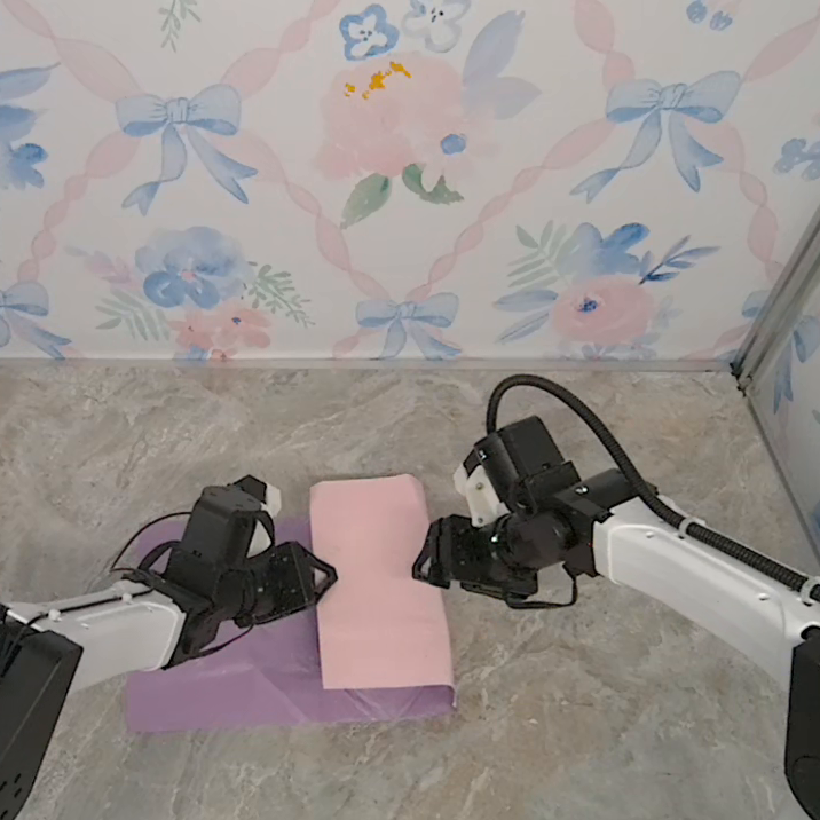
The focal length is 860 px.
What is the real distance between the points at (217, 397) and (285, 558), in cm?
41.9
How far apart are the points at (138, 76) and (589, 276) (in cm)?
64.7
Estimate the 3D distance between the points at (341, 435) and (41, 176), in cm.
50.6
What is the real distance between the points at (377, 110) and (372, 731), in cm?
69.9
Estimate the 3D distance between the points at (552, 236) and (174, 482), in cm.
59.5
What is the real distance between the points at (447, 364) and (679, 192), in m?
0.380
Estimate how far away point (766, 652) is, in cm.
52.6
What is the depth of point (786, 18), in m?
0.913
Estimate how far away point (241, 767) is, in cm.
87.6
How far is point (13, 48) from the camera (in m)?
0.928
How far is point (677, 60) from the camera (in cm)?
95.2
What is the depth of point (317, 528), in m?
0.976
